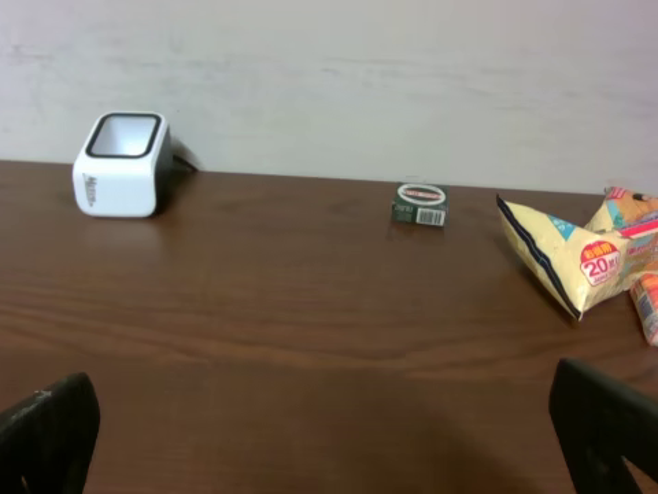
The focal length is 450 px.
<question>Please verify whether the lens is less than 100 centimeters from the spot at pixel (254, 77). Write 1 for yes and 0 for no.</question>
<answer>1</answer>
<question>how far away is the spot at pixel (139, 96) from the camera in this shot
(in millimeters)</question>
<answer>570</answer>
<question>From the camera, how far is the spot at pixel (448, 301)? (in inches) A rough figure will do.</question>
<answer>16</answer>
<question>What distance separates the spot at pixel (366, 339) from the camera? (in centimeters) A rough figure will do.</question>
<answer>35</answer>
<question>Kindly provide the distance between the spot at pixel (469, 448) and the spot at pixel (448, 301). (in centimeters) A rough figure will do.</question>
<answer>15</answer>
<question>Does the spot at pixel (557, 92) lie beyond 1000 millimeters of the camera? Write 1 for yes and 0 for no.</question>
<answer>0</answer>
